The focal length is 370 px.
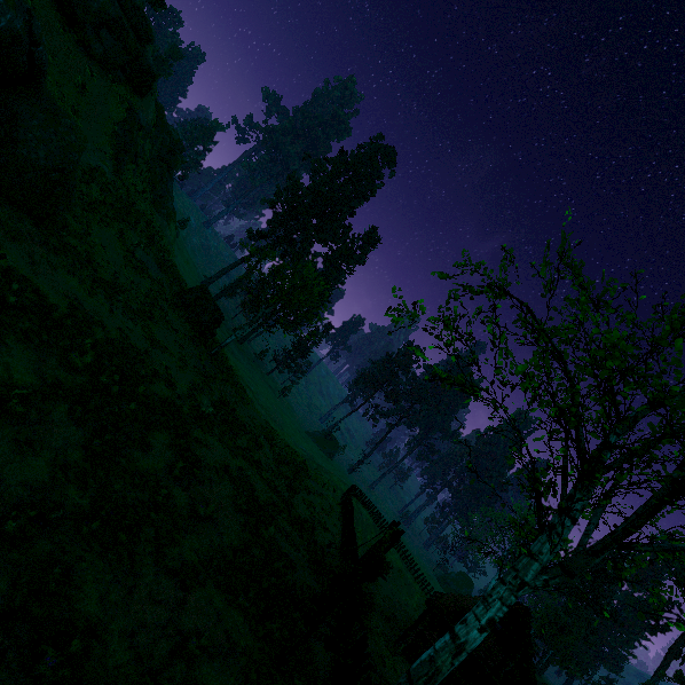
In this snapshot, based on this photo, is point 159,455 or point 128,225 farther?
point 128,225

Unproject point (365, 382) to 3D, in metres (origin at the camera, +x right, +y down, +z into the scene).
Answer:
(4.99, 8.49, 77.43)

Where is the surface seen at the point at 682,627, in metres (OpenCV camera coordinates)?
(6.92, 5.81, 7.23)

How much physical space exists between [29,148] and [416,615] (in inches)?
1834

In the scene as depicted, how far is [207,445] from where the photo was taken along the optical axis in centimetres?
1523

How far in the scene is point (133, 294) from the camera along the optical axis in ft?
63.5

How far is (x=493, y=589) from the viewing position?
30.5ft

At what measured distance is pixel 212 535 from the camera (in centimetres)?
1076

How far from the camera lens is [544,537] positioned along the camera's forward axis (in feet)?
31.1

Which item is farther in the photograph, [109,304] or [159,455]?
[109,304]

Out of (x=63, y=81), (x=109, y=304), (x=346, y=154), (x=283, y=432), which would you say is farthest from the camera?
(x=346, y=154)

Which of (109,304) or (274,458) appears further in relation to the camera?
(274,458)

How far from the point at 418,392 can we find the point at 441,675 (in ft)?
221

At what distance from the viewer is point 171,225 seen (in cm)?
3834

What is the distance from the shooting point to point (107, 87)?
891 inches

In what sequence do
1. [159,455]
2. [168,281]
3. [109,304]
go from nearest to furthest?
[159,455]
[109,304]
[168,281]

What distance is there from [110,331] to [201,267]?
7103cm

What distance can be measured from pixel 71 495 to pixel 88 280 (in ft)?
37.3

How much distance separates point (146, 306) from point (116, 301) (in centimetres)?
271

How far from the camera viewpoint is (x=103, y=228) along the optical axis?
1915 centimetres

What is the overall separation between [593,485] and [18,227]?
20506 mm

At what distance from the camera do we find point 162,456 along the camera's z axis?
11497 millimetres

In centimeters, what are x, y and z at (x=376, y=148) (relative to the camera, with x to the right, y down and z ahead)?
(604, -3448, 6618)
